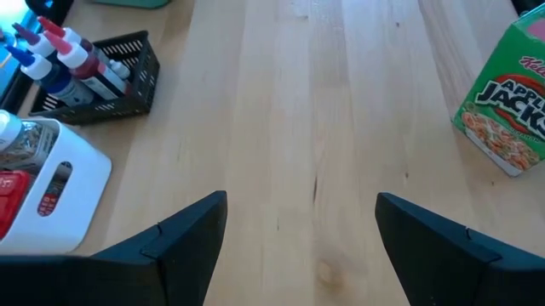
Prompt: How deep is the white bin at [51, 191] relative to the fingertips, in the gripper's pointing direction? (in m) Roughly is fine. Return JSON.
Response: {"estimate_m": 0.15}

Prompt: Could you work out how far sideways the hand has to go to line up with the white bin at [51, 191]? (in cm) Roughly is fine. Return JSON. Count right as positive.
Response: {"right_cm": -24}

